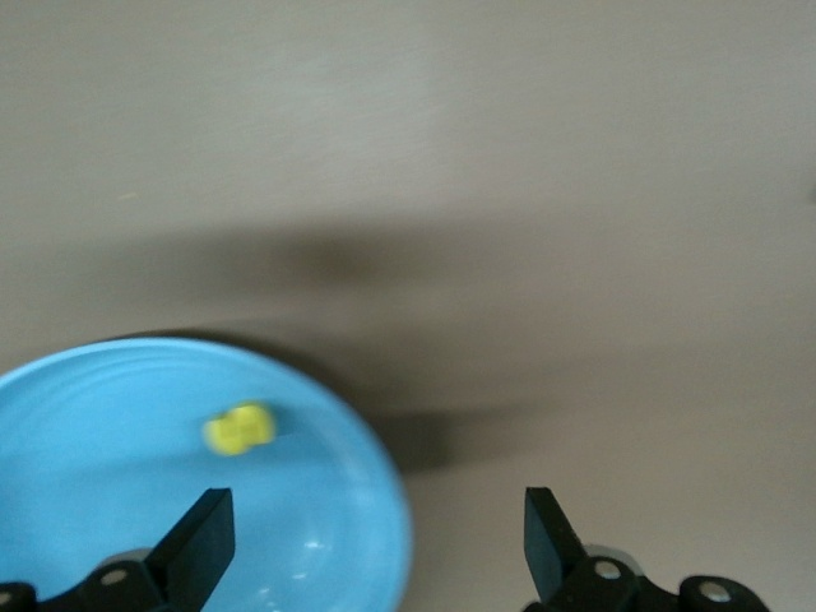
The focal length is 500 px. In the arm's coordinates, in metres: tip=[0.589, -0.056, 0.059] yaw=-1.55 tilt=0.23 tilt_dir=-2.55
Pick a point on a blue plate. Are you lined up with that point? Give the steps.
Blue plate: pixel (106, 458)
Where the gripper would land: (370, 406)
Gap right in the picture: about -0.114 m
Gap up in the picture: about -0.012 m
Picture right, in the arm's axes = (cos(yaw), sin(yaw)) = (cos(-1.55), sin(-1.55)) = (0.021, -1.000)
Picture up, in the arm's axes = (-sin(yaw), cos(yaw)) = (1.000, 0.021)
Move = gap right * picture right + gap up * picture up = -0.114 * (0.021, -1.000) + (-0.012) * (1.000, 0.021) = (-0.014, 0.114) m
Target = tip + move = (0.589, -0.056) + (-0.014, 0.114) = (0.575, 0.058) m
Length of the move = sqrt((-0.014)^2 + 0.114^2) = 0.115 m
Lined up (within 0.02 m)? 0.115 >= 0.02, so no
